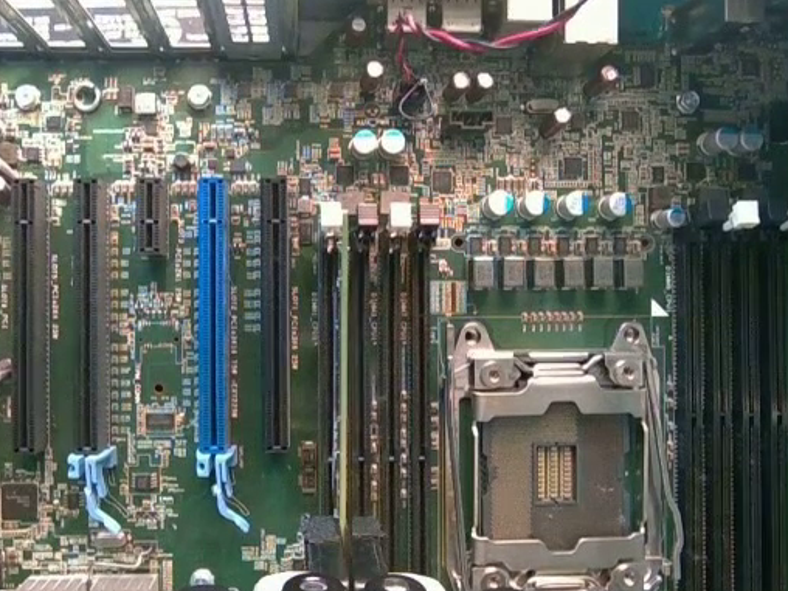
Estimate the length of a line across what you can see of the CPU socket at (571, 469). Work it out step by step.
Physical size ≈ 7.3 cm
Edge pixels: (456, 471), (667, 468)
Size in pixels = √((667 − 456)² + (471 − 468)²) = 211 px
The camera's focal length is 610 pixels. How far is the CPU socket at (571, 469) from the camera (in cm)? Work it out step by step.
Distance from the camera = focal length × physical size / size in pixels = 610 × 7.3 / 211 = 21.1 cm
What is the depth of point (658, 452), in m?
0.211
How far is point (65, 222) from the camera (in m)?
0.209
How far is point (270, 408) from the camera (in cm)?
20.4
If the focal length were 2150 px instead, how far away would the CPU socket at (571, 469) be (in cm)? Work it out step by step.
Distance from the camera = focal length × physical size / size in pixels = 2150 × 7.3 / 211 = 74.4 cm
